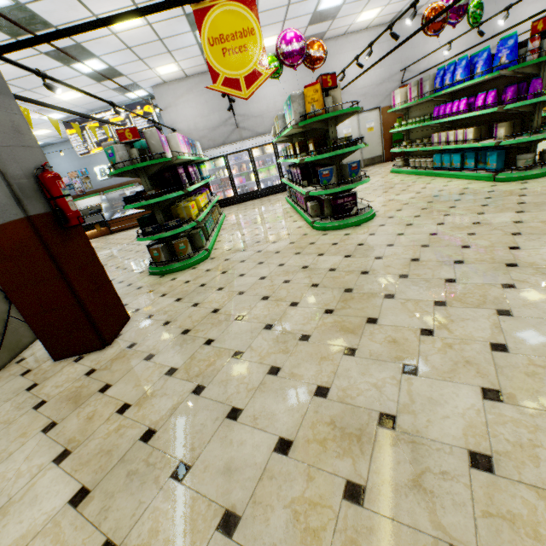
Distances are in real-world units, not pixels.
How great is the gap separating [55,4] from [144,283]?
5507 millimetres

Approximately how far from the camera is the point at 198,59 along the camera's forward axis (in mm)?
9227

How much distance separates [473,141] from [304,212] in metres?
3.83

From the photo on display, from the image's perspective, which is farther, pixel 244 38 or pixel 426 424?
pixel 244 38

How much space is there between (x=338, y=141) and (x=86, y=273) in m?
4.23

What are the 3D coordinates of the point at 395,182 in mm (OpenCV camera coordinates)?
(3540, -2627, 7895)

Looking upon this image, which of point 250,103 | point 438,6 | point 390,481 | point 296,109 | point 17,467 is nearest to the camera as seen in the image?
point 390,481

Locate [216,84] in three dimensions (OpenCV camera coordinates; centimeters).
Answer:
(-54, -180, 261)

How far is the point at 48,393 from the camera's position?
2.63 m

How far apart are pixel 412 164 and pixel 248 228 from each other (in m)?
5.41

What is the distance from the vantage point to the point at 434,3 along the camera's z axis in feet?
19.4

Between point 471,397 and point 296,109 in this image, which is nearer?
point 471,397

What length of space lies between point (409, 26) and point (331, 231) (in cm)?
1116

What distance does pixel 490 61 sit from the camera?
5379mm

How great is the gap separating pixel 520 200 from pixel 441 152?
4171 millimetres

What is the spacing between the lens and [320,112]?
453cm

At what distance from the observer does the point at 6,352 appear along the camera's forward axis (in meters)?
3.36

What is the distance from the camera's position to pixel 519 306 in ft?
7.15

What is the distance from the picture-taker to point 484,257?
2988 mm

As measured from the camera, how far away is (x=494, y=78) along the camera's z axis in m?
5.58

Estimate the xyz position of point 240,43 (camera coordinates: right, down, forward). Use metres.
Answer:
(-0.30, -2.11, 2.50)

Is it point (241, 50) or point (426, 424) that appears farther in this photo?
point (241, 50)

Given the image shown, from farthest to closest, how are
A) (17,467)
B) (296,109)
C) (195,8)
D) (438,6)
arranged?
(438,6)
(296,109)
(195,8)
(17,467)
